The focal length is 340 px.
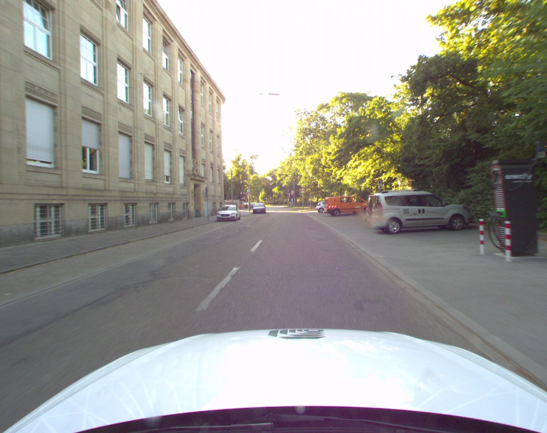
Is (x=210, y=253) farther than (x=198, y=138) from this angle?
No

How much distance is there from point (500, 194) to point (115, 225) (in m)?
18.1

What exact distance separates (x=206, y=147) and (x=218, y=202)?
7376mm

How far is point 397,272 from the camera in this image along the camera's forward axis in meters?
7.13

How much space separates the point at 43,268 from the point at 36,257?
162 cm

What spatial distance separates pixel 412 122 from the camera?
16.2 m

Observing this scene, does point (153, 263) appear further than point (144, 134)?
No

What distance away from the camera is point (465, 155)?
58.0 feet

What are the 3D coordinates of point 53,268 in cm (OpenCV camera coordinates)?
(-561, 129, 905)

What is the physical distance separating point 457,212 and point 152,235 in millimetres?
14432

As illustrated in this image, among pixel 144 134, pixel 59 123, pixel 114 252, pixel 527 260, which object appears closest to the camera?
pixel 527 260

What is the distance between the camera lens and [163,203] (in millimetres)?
25664

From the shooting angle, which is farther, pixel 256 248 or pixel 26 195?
pixel 26 195

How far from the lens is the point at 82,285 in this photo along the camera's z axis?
7.12 metres

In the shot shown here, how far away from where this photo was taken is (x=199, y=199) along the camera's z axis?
35.0 metres

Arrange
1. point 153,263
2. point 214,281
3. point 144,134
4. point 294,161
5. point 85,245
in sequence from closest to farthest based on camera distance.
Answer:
1. point 214,281
2. point 153,263
3. point 85,245
4. point 144,134
5. point 294,161

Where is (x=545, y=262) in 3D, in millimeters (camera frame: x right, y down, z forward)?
(5881, 977, 7035)

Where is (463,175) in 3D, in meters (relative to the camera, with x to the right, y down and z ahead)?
(10.67, -2.30, 18.33)

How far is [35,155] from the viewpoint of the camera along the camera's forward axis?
1419 centimetres

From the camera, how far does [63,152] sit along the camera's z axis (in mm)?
15312

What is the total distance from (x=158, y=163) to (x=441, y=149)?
19.0 m

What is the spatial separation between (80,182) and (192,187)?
52.3 feet

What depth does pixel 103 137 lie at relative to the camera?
18409mm
